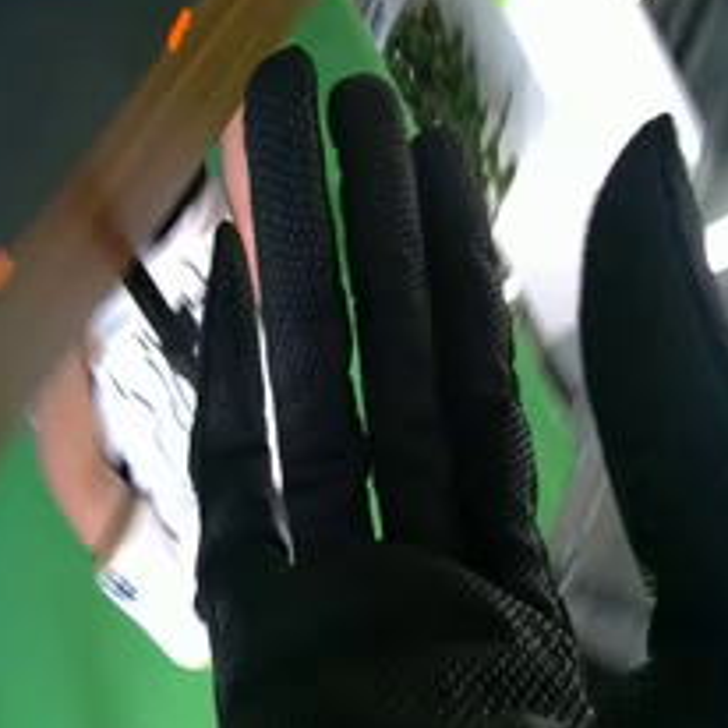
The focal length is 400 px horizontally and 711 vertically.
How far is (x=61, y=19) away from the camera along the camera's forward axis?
222 millimetres

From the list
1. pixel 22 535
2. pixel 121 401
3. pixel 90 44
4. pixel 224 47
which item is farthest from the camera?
pixel 22 535

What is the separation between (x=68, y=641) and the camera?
98.2cm

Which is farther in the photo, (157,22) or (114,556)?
(114,556)

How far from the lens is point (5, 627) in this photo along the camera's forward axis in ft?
3.12

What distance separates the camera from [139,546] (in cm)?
75.6

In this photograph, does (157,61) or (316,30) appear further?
(316,30)

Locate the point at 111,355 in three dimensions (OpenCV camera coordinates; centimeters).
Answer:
(-44.0, -0.9, 70.7)

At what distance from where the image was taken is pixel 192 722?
41.81 inches

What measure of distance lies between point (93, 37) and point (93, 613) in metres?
1.03

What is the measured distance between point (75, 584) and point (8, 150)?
3.268 feet

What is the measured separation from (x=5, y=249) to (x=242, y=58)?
0.23 m

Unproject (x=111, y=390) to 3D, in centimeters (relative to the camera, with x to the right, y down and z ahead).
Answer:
(-44.6, 2.6, 71.8)

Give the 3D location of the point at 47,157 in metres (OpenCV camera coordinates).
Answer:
(-0.200, -0.074, 0.258)

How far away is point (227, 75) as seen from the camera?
412 mm

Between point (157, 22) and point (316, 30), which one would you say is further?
point (316, 30)

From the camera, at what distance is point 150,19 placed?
0.28 metres

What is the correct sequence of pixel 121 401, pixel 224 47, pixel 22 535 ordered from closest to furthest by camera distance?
pixel 224 47
pixel 121 401
pixel 22 535

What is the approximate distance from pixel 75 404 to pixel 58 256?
0.48m

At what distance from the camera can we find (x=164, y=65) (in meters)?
0.31

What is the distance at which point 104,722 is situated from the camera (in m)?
0.99

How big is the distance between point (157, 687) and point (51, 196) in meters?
0.98

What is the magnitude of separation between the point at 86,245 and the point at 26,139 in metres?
0.11
